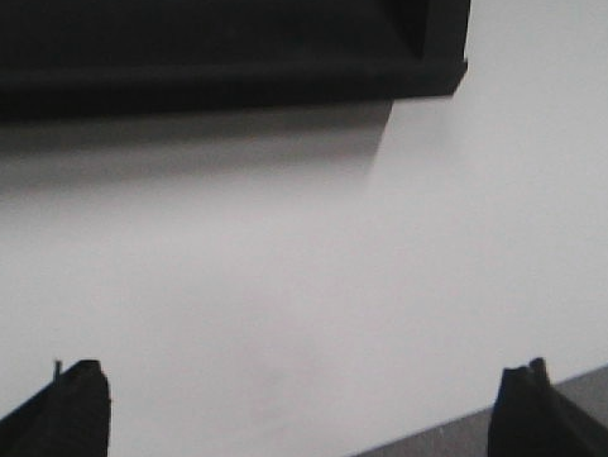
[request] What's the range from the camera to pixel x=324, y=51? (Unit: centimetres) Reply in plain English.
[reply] The distance between the camera and pixel x=324, y=51 comes out to 38.4 cm.
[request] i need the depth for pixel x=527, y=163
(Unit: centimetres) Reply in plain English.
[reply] In camera coordinates, pixel x=527, y=163 has a depth of 54.5 cm.
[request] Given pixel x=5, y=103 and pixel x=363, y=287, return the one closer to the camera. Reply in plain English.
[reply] From the camera's viewpoint, the closer of pixel x=5, y=103 and pixel x=363, y=287 is pixel x=5, y=103.
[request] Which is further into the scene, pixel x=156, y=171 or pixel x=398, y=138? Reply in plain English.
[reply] In this photo, of pixel x=156, y=171 and pixel x=398, y=138, the more distant one is pixel x=398, y=138.
